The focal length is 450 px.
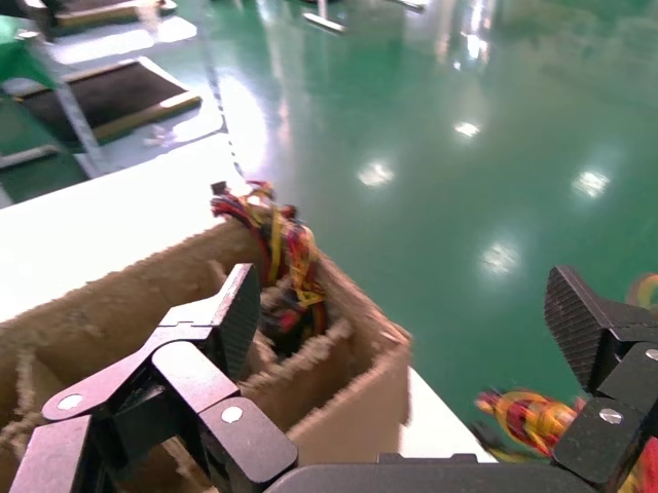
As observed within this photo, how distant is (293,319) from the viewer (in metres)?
0.47

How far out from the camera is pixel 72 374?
490 mm

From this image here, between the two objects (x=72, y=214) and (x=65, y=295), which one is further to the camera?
(x=72, y=214)

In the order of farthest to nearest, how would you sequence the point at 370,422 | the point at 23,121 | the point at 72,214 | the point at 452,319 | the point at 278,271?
the point at 23,121
the point at 452,319
the point at 72,214
the point at 278,271
the point at 370,422

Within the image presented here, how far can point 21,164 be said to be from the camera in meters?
2.21

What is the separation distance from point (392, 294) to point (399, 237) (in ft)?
0.94

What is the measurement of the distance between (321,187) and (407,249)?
1.738 ft

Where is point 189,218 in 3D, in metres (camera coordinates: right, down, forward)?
(-0.279, -0.057, 0.939)

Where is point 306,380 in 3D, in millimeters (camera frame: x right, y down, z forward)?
(-21, 130, 437)

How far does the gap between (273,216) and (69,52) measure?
47.89 inches

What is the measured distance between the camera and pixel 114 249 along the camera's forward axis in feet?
2.91

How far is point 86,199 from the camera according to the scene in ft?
3.29

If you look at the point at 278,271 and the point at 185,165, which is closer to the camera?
the point at 278,271

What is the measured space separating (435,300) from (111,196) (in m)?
1.05

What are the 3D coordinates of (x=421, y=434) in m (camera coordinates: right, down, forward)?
(0.125, 0.256, 0.594)

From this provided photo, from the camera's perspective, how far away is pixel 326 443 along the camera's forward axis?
0.38 metres

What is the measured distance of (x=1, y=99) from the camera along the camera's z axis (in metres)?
2.71

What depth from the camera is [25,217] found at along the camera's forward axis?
0.98 meters

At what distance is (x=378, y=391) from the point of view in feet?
1.27

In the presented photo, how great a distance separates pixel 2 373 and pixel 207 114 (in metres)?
1.42

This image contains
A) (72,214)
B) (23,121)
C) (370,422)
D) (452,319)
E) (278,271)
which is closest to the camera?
(370,422)

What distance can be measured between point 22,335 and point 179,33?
128.0 centimetres
